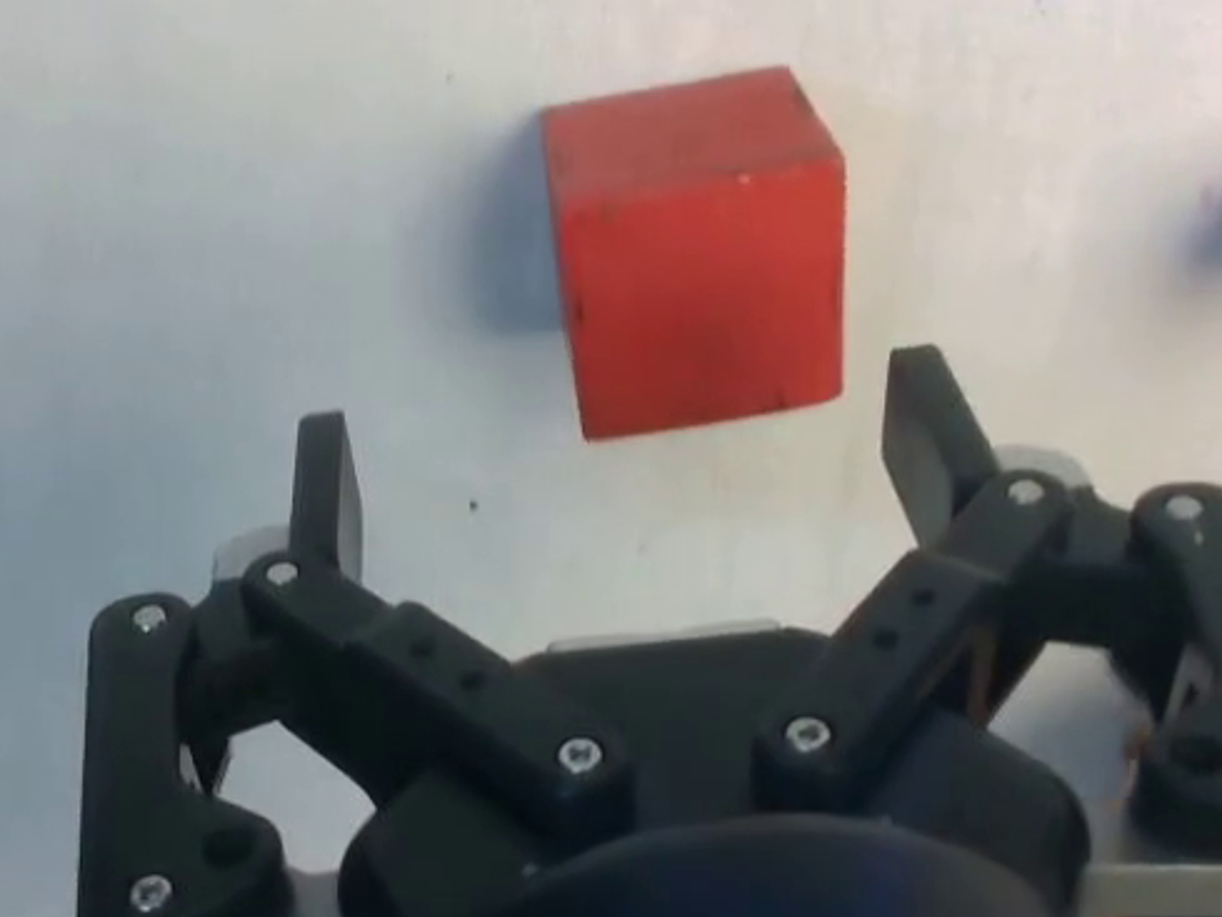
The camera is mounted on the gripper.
<question>What's the grasp width for the red cube?
a) 8.3 cm b) 5.0 cm c) 3.0 cm</question>
<answer>b</answer>
